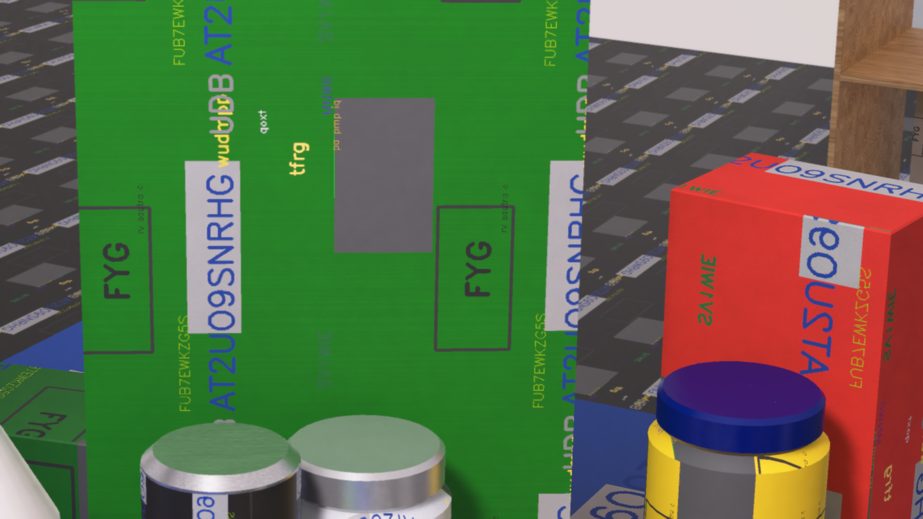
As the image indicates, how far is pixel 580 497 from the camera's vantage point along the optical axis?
1.062 meters

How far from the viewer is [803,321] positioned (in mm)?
922

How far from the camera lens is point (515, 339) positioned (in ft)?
2.800

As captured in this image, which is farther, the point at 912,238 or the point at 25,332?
the point at 25,332

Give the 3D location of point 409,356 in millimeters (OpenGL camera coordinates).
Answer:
(-19, -36, -852)

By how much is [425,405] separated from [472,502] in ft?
0.144

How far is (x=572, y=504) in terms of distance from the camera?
1055 mm

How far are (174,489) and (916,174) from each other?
179.5 centimetres

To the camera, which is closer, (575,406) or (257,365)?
(257,365)

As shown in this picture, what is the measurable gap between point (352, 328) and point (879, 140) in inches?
65.57

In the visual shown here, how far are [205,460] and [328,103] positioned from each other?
5.55 inches

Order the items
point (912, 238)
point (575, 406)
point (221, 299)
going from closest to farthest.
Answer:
point (221, 299) < point (912, 238) < point (575, 406)

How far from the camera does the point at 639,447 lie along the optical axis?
1.120 m

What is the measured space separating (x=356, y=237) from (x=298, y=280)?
0.087 feet

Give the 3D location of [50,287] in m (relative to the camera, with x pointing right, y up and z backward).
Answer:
(-0.686, -0.046, -3.850)

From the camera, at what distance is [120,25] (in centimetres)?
80.5

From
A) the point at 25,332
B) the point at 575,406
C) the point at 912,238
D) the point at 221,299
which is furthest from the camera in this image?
the point at 25,332

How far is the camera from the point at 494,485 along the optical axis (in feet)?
2.859

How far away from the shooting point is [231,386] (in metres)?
0.850

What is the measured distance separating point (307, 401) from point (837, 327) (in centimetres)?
21.6

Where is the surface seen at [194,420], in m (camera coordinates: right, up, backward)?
(-0.099, -0.060, -0.853)

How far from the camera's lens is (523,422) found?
864 millimetres
